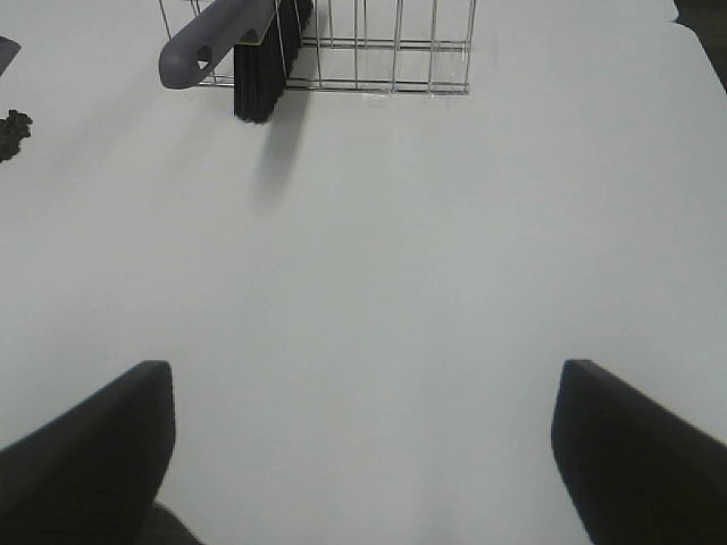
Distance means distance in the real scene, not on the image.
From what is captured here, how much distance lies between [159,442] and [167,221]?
0.381m

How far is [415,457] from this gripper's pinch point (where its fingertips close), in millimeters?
241

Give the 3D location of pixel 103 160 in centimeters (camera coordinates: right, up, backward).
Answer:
(-23.4, 8.3, -51.6)

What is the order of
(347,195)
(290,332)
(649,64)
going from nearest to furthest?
1. (290,332)
2. (347,195)
3. (649,64)

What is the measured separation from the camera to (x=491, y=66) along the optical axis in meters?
0.602

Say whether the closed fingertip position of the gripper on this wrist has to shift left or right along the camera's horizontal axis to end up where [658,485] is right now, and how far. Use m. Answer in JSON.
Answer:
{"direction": "right", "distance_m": 0.043}

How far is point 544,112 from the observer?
1.804 feet

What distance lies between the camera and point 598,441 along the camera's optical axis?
0.102m

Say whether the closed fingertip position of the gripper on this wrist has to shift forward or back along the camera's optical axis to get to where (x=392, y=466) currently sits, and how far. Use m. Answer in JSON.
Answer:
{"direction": "forward", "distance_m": 0.218}

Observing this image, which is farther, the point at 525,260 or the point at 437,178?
the point at 437,178

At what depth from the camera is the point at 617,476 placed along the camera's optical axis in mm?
96

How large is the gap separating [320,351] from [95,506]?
30.2 cm

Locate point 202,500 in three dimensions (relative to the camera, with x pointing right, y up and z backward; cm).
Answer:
(-9.2, -14.2, -32.9)

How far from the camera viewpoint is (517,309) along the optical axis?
0.406 meters

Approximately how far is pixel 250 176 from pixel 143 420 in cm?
41.4

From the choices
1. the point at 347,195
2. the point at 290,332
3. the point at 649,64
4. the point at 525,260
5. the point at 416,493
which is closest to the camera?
the point at 416,493

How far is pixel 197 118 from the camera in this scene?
553mm

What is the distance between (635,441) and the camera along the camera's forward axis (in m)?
0.090

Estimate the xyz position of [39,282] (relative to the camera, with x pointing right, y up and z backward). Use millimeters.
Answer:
(-243, -22, -430)

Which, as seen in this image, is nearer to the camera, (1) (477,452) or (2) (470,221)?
(1) (477,452)

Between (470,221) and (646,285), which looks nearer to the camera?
(646,285)

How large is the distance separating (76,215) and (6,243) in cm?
5.5

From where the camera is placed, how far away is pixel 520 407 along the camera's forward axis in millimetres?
360

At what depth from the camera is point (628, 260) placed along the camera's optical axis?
43.2 cm

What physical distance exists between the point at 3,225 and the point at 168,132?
16.0cm

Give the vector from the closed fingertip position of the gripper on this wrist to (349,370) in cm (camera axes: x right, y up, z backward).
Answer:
(-1.0, -4.7, -25.8)

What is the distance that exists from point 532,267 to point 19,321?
14.73 inches
